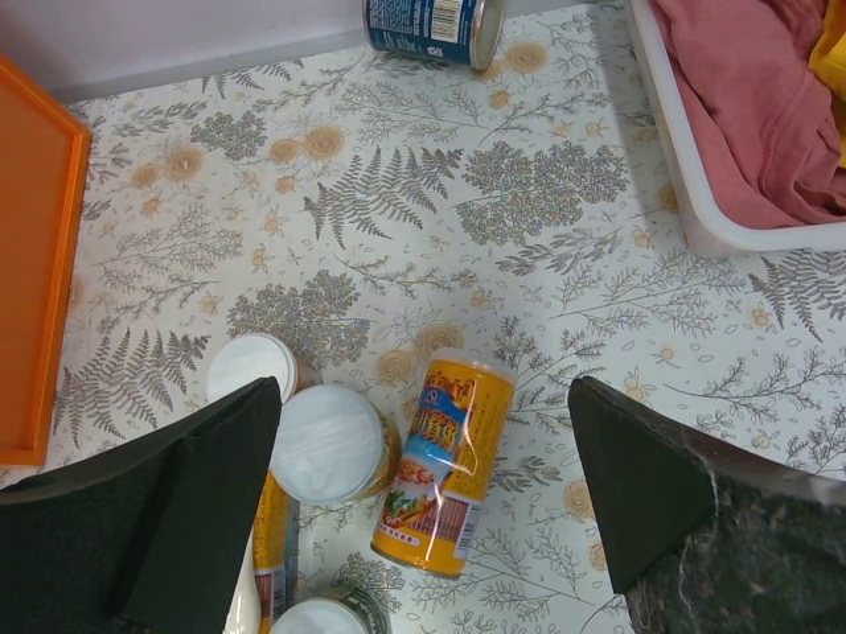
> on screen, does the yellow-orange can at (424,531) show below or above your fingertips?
Below
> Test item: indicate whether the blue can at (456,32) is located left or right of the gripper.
Right
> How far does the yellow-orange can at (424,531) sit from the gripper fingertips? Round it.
21 centimeters
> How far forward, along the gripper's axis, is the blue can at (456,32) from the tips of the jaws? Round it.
40 centimeters
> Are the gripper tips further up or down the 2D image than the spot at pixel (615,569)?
Up
